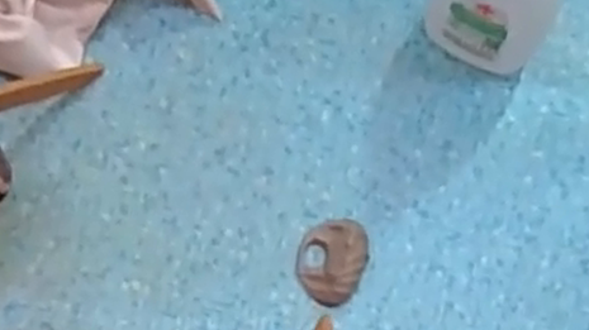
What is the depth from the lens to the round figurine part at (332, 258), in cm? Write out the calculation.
Edge pixels: (332, 219), (332, 309)
Physical size across the view ≈ 2.5 cm
Apparent size = 309 - 219 = 90 px
Focal length ≈ 920 px
Depth = focal length · physical size / apparent size = 920 · 2.5 / 90 = 25.6 cm
